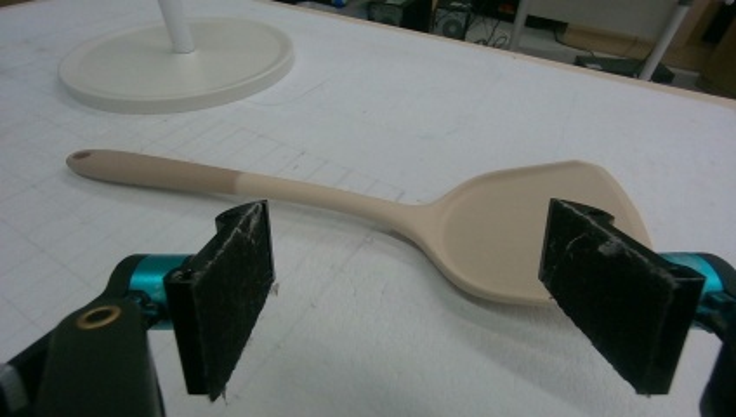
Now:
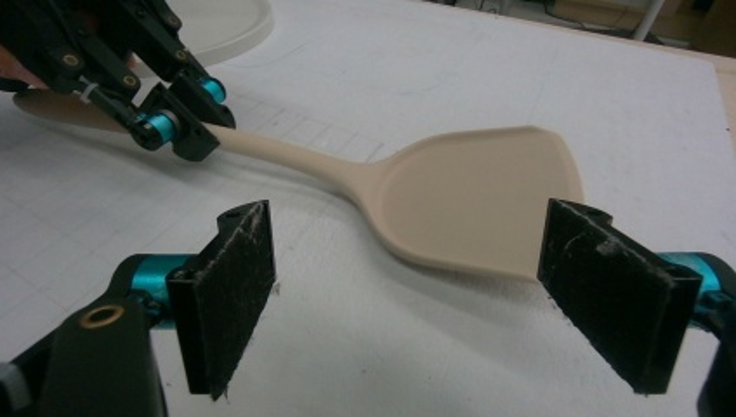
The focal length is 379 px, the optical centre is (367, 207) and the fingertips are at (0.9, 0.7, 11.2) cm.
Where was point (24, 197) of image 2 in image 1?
[47, 240]
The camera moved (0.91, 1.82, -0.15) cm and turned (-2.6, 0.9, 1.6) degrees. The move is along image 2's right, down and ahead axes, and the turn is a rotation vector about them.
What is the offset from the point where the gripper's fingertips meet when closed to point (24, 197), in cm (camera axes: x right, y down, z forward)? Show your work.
In image 1: (47, 240)
Lens distortion: small
With the camera's turn undone = (47, 240) rotated by (2.6, -0.9, -1.6) degrees = (39, 232)
Shift in y = 232 − 197 = 35 px
Pixels from centre = 232 − 207 = 25 px
Depth = (focal length × move down − pixels from centre × move ahead) ÷ shift = (379 × 1.82 − 25 × (-0.15)) ÷ 35 = (689.78 − (-3.75)) ÷ 35 = 693.53 ÷ 35 = 19.8 cm
Right of the camera ≈ -18.1 cm
Down from the camera ≈ -0.6 cm
From the fingertips = (right, down, depth) − fingertips = (-18.1, -0.6, 19.8) − (0.9, 0.7, 11.2) = (-19.0, -1.3, 8.6) cm
Would closing now pinch that exact spot? no
